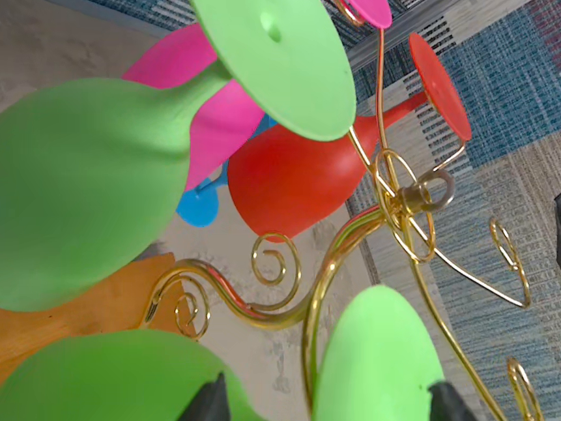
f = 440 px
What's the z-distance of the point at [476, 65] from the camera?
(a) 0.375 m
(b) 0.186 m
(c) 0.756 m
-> c
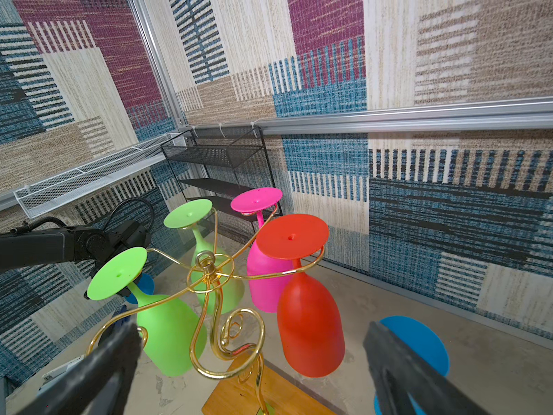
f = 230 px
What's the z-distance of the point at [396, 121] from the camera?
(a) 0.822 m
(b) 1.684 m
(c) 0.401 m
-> c
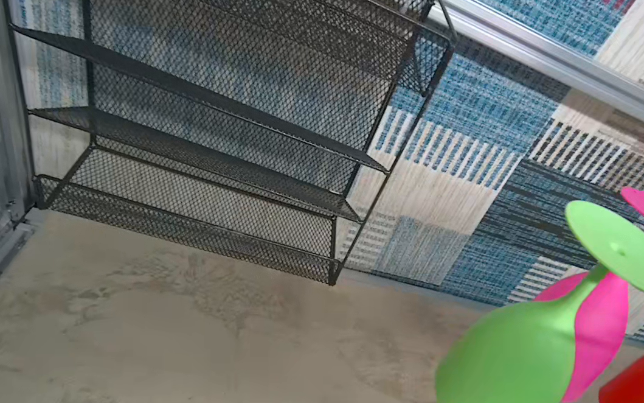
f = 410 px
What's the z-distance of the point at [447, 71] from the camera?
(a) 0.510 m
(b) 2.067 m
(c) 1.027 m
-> a
